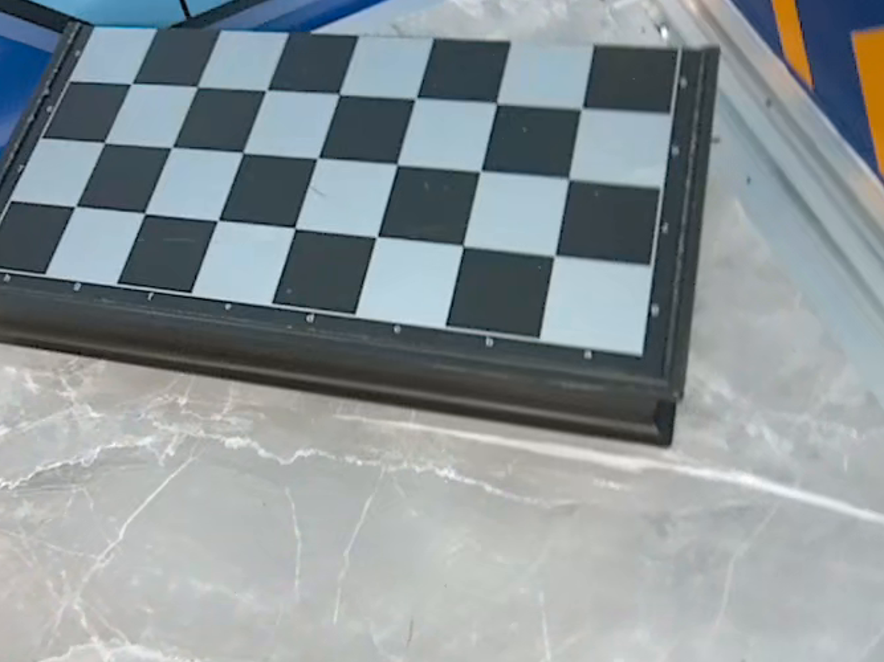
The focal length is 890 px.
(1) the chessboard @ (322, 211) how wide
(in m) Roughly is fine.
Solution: 0.16
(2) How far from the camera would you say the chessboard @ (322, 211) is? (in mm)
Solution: 373
